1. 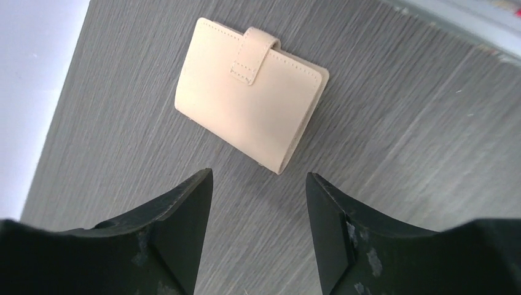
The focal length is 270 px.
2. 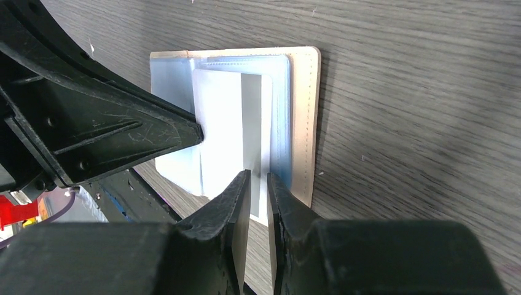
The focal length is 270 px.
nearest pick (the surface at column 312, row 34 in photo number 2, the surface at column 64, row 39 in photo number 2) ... the surface at column 312, row 34 in photo number 2
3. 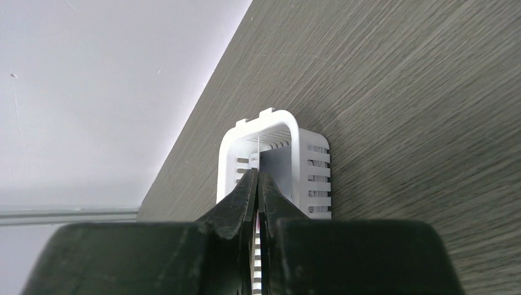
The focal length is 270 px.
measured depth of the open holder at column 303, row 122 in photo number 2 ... 132 millimetres
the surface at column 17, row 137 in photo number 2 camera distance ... 142 millimetres
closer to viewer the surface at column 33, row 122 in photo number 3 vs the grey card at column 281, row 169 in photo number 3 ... the grey card at column 281, row 169 in photo number 3
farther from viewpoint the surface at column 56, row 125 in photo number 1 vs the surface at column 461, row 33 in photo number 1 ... the surface at column 56, row 125 in photo number 1
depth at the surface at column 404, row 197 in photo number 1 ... 168 millimetres
